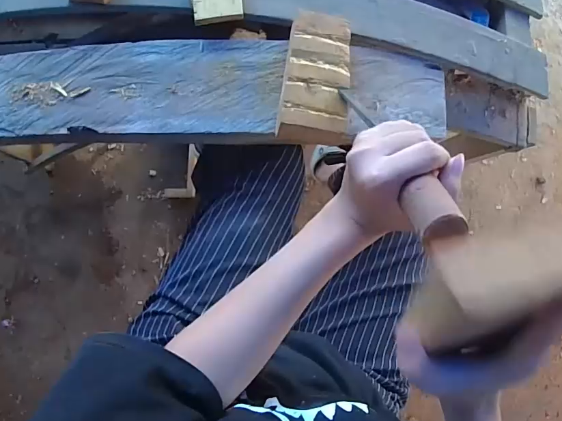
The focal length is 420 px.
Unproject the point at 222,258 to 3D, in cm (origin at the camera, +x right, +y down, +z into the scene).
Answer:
(-6.8, 5.5, 48.3)

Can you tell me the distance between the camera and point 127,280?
1085 mm

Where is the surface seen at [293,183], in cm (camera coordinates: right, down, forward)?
(1.5, -3.5, 53.5)

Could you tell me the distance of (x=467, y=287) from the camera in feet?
0.476

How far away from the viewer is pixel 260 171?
51.8cm

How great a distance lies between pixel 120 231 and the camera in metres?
1.081

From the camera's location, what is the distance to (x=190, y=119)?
469 millimetres

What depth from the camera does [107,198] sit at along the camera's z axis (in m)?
1.087

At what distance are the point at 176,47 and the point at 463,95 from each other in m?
0.416

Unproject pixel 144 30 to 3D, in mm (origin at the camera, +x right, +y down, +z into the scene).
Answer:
(-192, -262, 537)

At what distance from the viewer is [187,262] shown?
49.3 cm

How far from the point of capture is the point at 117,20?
0.514 m

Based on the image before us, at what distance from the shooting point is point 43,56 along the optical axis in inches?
17.85
